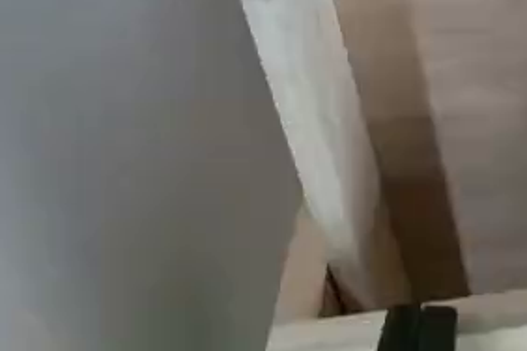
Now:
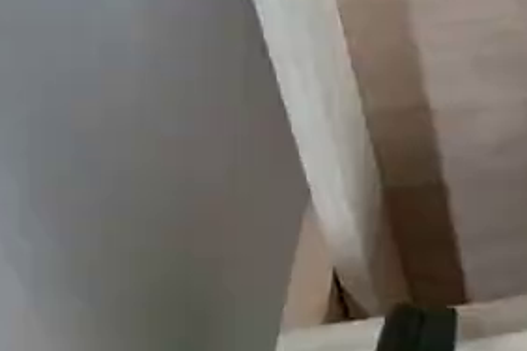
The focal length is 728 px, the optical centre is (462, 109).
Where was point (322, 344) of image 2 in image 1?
[317, 340]
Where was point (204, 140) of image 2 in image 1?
[199, 134]
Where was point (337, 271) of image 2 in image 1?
[331, 268]
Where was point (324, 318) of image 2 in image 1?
[318, 313]
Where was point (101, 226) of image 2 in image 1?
[97, 222]
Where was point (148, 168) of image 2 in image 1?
[143, 163]
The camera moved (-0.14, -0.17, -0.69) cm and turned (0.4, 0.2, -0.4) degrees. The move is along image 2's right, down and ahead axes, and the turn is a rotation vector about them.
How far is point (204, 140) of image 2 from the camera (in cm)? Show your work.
Same point in image 1: (199, 134)
Lens distortion: small
Corrected for the turn = (199, 134) rotated by (-0.4, -0.2, 0.4) degrees = (196, 137)
Shift in x = 196 - 204 = -8 px, too small to triangulate
Estimated depth ~ 37.0 cm
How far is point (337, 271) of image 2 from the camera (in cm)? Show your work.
Same point in image 1: (331, 268)
Lens distortion: small
Corrected for the turn = (331, 268) rotated by (-0.4, -0.2, 0.4) degrees = (327, 273)
Shift in x = 327 - 337 = -10 px
Pixels from centre = 327 - 462 = -135 px
Depth = (focal length * move right - pixels from centre * move ahead) / shift = (728 * (-0.14) - (-135) * (-0.69)) / (-10) = (-101.92 - 93.15) / (-10) = -195.07 / (-10) = 19.5 cm
